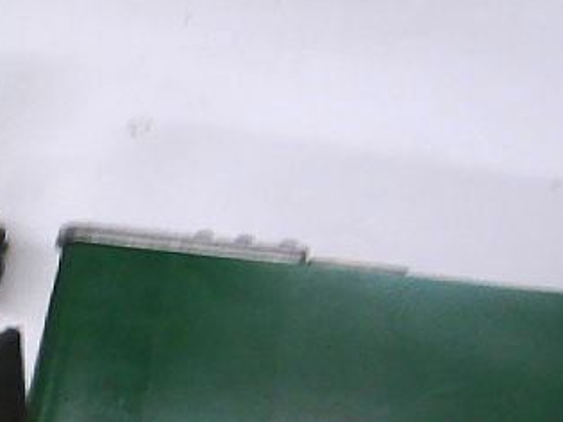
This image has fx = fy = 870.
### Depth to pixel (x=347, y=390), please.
~10.4 inches

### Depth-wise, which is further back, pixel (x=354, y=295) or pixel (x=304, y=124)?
pixel (x=304, y=124)

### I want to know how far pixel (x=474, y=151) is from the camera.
~14.6 inches

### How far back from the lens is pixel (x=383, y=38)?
~15.3 inches

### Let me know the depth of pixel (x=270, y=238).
~13.8 inches

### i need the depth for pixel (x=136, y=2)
~15.4 inches

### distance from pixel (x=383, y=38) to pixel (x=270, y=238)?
~4.3 inches

